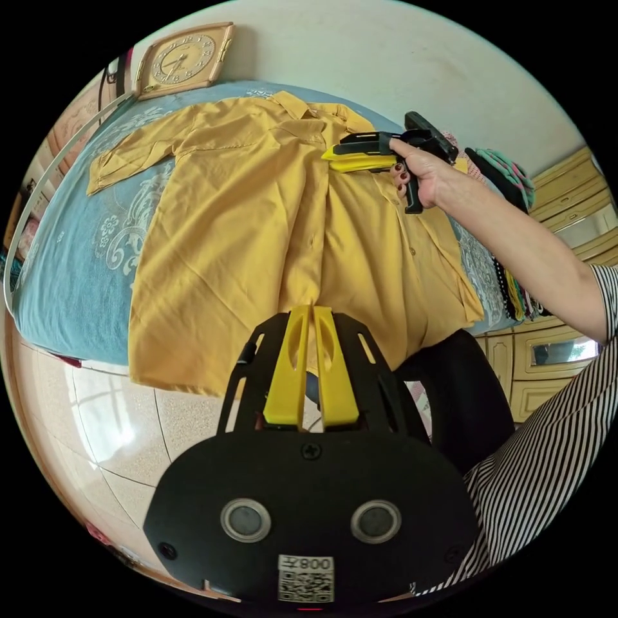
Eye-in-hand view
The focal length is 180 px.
As seen in the photo, which lies farther from the camera: point (x=242, y=300) or point (x=390, y=226)?
My answer is point (x=390, y=226).
Tell me how far into the scene point (x=362, y=182) sits, measured from the camera. Measure in inches.
Roughly 13.0 inches.
Depth to point (x=421, y=273), please. Measure in inches.
About 13.0 inches.
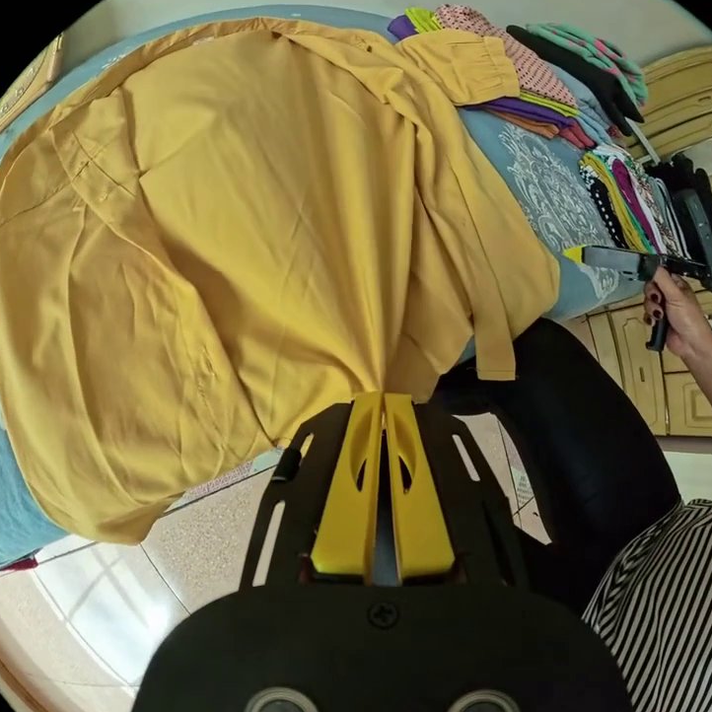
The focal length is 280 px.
As seen in the photo, which lies farther from the camera: point (x=226, y=571) or point (x=332, y=548)?
My answer is point (x=226, y=571).
Tell me how far into the scene point (x=628, y=374) sits, measured from the camera. Measure in inches.
Roughly 44.1 inches.
Depth to point (x=610, y=461), please. Measure in inches.
About 9.3 inches.
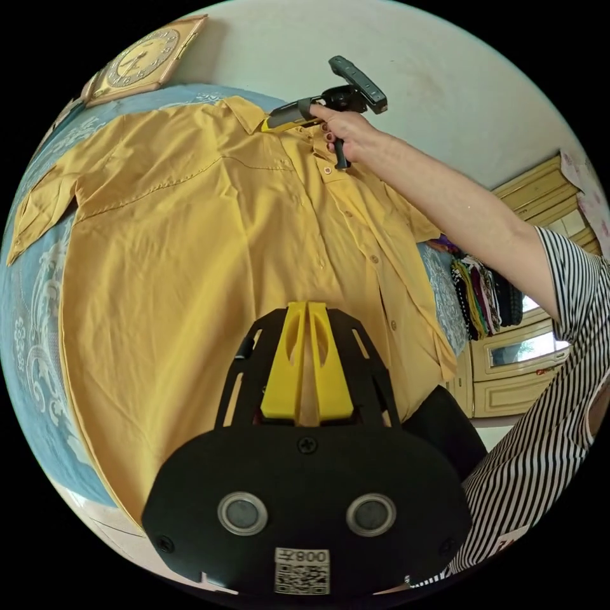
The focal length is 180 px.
As seen in the photo, which lies farther from the camera: point (x=350, y=401) or point (x=196, y=326)?
My answer is point (x=196, y=326).
Tell me how far into the scene point (x=192, y=331) sits, measured from the camera. Measure in inches.
Roughly 5.2 inches.
Depth to point (x=165, y=222), please. Measure in inches.
About 5.4 inches.
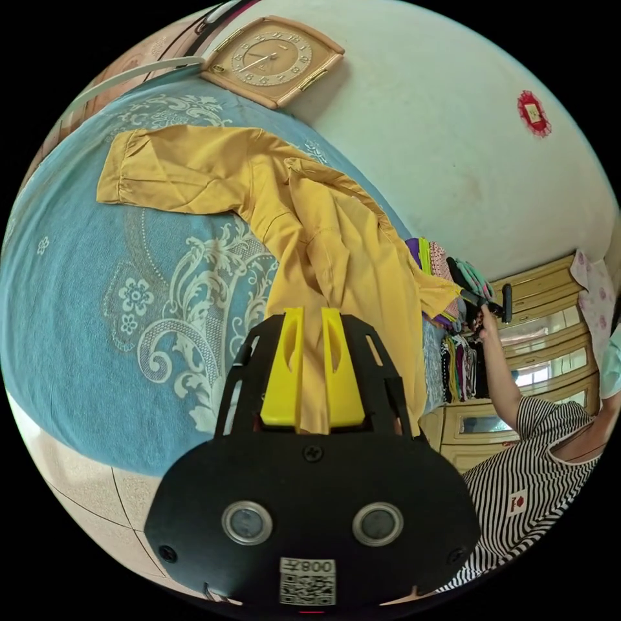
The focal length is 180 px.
Tell me how far into the scene point (x=304, y=204) sits, measured from the camera. Measure in inches.
Roughly 14.9 inches.
Depth to point (x=178, y=306), please. Measure in inches.
About 7.8 inches.
